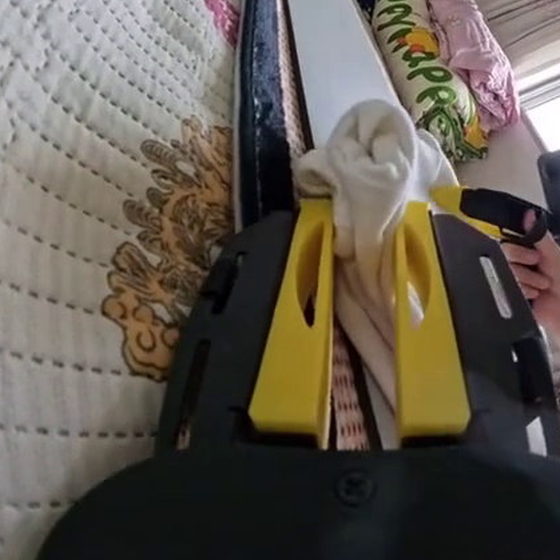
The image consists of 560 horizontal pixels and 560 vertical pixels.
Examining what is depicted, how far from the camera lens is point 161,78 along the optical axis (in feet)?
0.543

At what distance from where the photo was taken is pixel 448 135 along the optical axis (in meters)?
1.786

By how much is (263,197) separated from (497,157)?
230.6 centimetres

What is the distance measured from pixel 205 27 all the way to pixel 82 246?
17.7 centimetres

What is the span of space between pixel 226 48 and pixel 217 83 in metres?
0.044

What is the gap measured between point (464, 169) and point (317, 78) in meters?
2.087

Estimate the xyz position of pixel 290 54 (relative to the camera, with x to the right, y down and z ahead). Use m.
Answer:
(0.002, -0.203, 0.302)

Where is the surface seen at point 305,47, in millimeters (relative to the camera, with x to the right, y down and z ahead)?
(17, -229, 327)

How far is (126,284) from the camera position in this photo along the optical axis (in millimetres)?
126

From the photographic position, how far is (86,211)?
4.71 inches

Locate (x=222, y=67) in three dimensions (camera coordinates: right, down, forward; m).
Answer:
(-0.043, -0.134, 0.219)

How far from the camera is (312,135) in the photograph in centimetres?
27.0

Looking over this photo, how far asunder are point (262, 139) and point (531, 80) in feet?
9.223

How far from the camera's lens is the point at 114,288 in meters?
0.121

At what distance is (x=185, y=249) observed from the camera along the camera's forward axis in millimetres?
153

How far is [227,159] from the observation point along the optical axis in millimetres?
197

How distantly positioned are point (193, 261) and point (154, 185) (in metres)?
0.035

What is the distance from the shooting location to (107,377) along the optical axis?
0.109m

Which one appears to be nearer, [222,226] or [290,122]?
[222,226]
